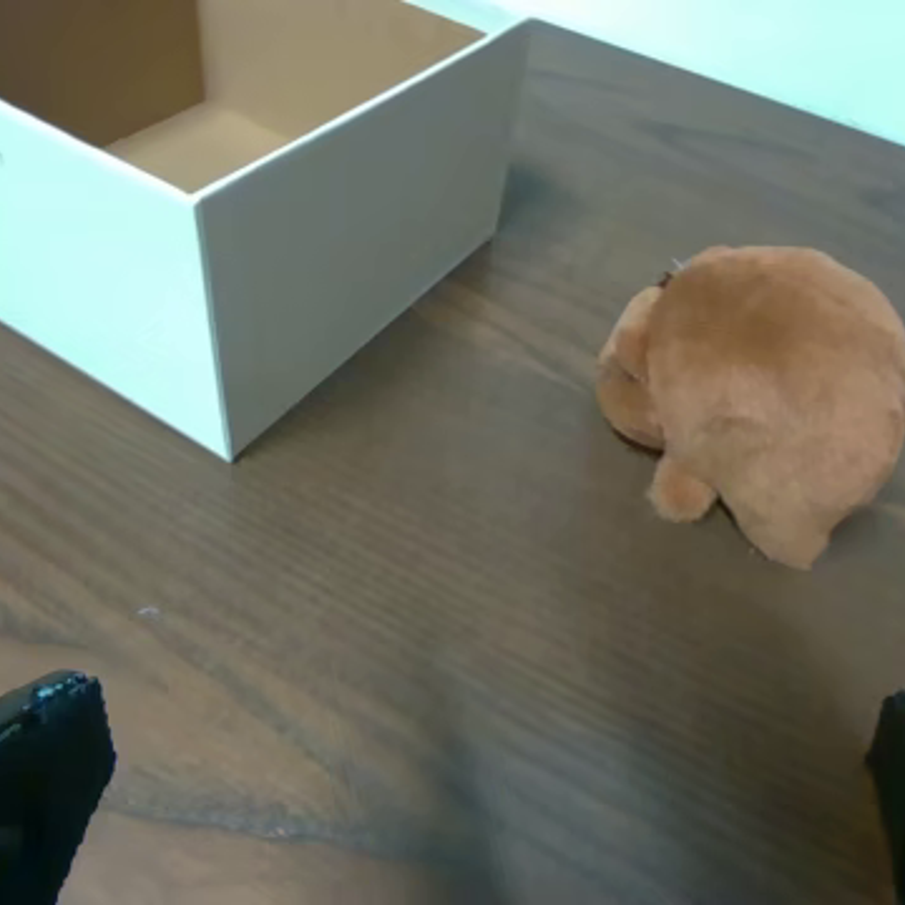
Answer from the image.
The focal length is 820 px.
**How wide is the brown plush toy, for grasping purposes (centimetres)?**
9.7

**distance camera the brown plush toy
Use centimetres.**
24.7

